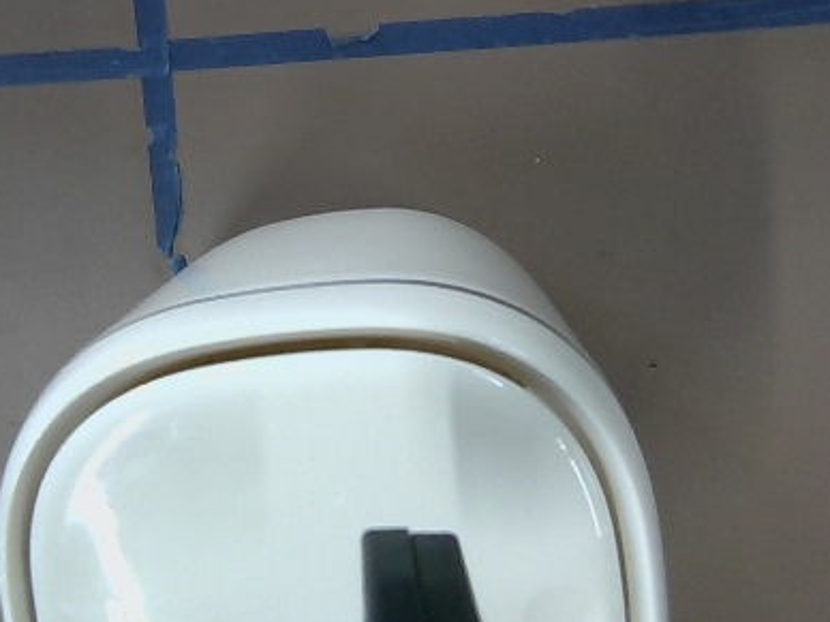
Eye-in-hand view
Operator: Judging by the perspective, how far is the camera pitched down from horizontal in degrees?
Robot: About 74 degrees.
